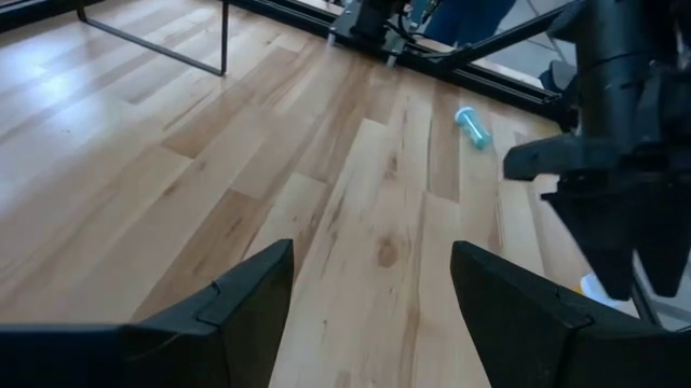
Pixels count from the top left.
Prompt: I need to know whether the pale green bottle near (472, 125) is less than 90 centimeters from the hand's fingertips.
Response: Yes.

